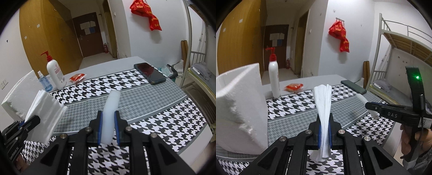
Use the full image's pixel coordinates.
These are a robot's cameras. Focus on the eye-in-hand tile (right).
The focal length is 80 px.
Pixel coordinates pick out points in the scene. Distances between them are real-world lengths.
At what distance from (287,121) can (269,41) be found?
377.1cm

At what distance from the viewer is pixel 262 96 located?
188mm

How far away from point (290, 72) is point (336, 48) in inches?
86.65

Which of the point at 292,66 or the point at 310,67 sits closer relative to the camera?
the point at 310,67

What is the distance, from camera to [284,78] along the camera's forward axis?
2.43 m

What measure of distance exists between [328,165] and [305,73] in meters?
1.98

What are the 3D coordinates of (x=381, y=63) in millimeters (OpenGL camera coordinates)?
(1531, 675, -1827)

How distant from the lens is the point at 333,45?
1.34m

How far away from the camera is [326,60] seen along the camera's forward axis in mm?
1422

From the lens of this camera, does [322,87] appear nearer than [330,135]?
No

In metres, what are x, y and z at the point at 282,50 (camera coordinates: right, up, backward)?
(-1.769, 1.624, -3.072)

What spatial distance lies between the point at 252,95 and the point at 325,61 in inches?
54.40

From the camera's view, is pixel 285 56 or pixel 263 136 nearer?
pixel 263 136

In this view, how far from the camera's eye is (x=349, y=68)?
71.97 inches

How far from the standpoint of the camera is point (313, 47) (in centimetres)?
148.7

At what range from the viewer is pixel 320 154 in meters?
0.08

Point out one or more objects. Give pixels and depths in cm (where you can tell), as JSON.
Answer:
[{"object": "folded white tissue", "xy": [324, 102], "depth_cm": 11.8}, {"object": "rough white foam block", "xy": [238, 112]}]

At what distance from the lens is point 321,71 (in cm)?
145.7
